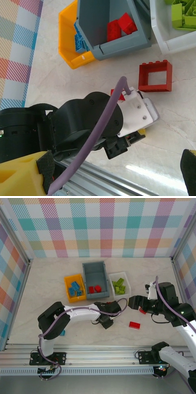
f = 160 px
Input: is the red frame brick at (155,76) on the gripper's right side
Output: yes
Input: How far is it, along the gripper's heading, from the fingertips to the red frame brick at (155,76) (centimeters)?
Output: To be level with the red frame brick at (155,76), the gripper must still advance 28.3 centimetres.
